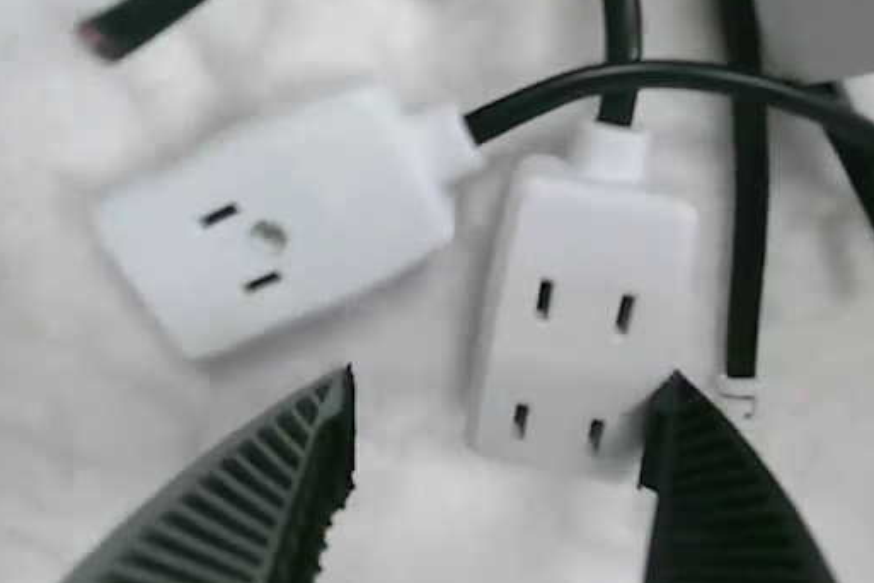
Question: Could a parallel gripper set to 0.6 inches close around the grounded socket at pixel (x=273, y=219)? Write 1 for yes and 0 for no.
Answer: 0

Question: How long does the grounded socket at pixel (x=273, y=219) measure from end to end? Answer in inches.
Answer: Approx. 2.3 inches

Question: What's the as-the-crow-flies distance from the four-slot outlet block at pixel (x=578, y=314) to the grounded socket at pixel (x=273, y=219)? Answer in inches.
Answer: Approx. 2.0 inches

